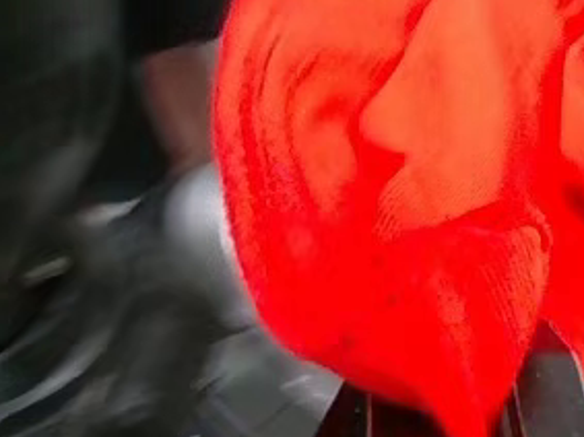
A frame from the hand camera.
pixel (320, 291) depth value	7.1 centimetres
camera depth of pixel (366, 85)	8.1 centimetres
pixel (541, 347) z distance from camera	7.0 centimetres
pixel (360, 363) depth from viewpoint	6.8 centimetres
